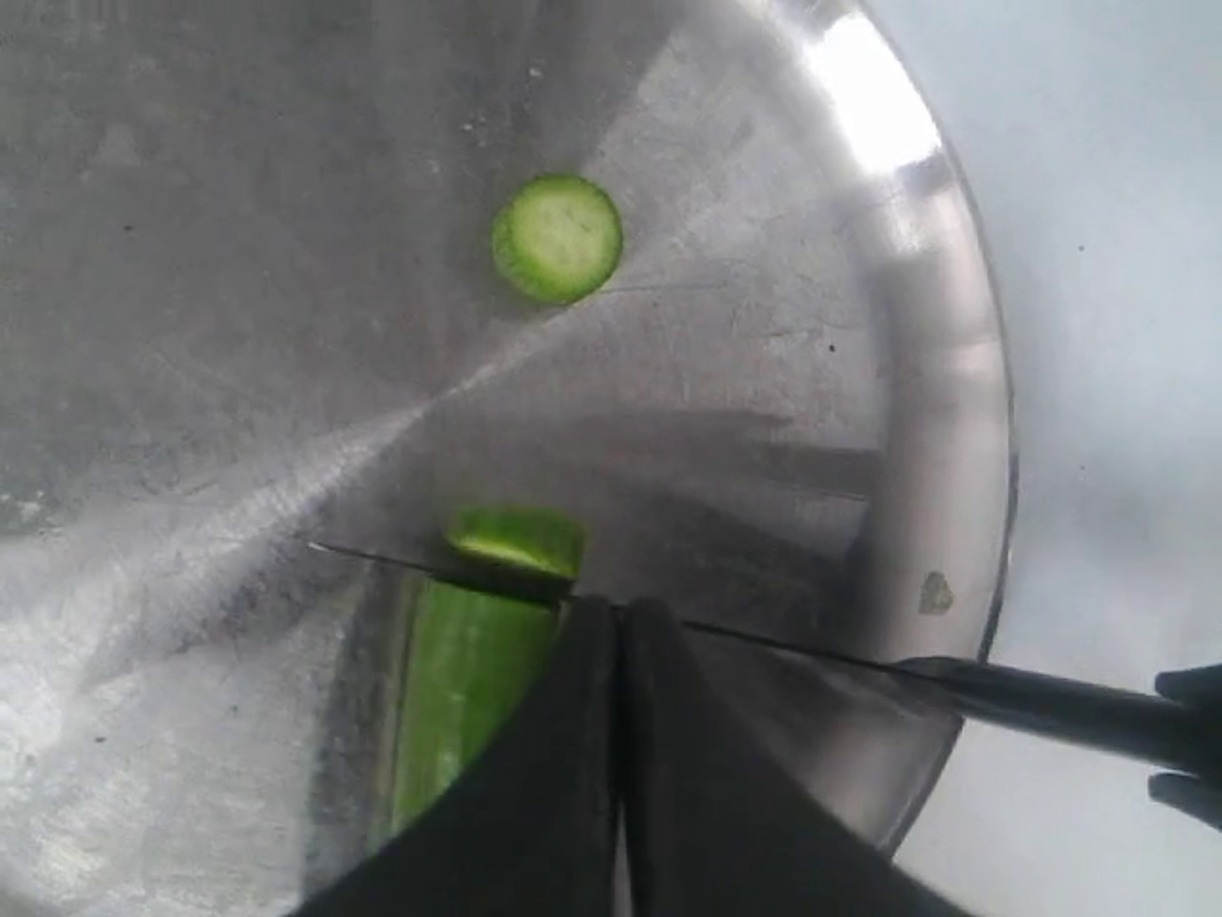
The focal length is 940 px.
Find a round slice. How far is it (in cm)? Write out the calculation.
Pixel: (558, 237)
Opposite edges: (513, 194), (602, 284)
Apparent size = sqrt((602 - 513)^2 + (284 - 194)^2) = 127 px
True size: about 2.4 cm
Distance = focal length * true size / apparent size = 940 * 2.4 / 127 = 17.8 cm
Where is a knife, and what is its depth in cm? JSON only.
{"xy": [802, 656], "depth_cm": 19.3}
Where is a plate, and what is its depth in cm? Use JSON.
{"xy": [955, 440], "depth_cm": 21.6}
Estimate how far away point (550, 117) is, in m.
0.190
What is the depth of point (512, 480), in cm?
17.8
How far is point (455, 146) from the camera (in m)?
0.182
